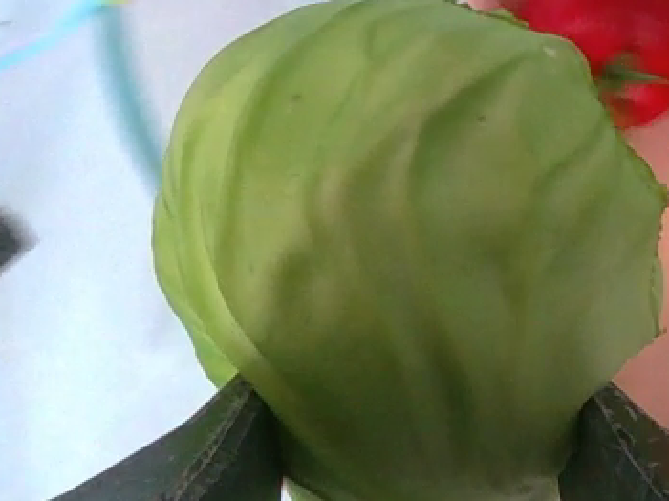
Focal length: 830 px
Interpolating halfway from the red fruit at <616, 0> toward the pale green cabbage, is the new point to the right or left of where you started?
a) right
b) left
b) left
Pushing the pale green cabbage in a straight line until it touches the red fruit at <616, 0>: which way does the pale green cabbage travel in the camera's view, right or left?
a) left
b) right
b) right
A robot ignoring depth compares the image sizes of the pale green cabbage and the red fruit at <616, 0>. Would it overestimate or underestimate the true size of the red fruit at <616, 0> relative to the pale green cabbage?
a) overestimate
b) underestimate
b) underestimate
First claim: the pale green cabbage is nearer the camera than the red fruit at <616, 0>. Second claim: the red fruit at <616, 0> is nearer the camera than the pale green cabbage. Which is true, the first claim or the second claim?
a) the first claim
b) the second claim
a) the first claim
If you rotated this photo by 180 degrees, would the red fruit at <616, 0> be the lower of the two, compared with the pale green cabbage?
a) no
b) yes
b) yes
